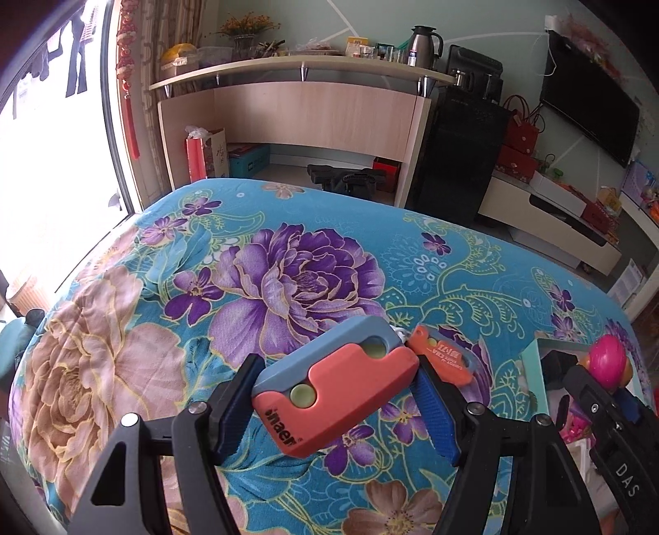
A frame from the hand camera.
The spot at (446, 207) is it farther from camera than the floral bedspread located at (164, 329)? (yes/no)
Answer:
Yes
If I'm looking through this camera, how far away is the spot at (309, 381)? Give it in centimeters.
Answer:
It's about 9.4 centimeters away.
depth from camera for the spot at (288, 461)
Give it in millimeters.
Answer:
The camera is 148 millimeters from the spot at (288, 461).
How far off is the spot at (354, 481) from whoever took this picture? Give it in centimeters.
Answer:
Close to 14.1 centimeters.
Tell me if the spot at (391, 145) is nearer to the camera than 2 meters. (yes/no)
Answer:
Yes
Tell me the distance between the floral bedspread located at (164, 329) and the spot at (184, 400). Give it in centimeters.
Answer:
I get 7.8 centimeters.
